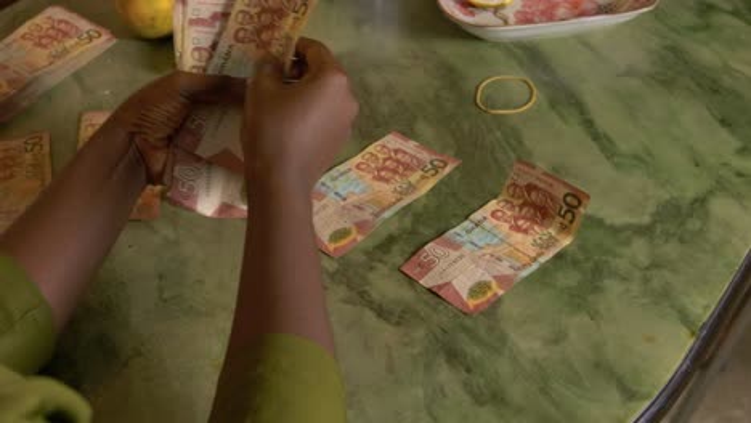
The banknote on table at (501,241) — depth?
Approximately 0.928 m.
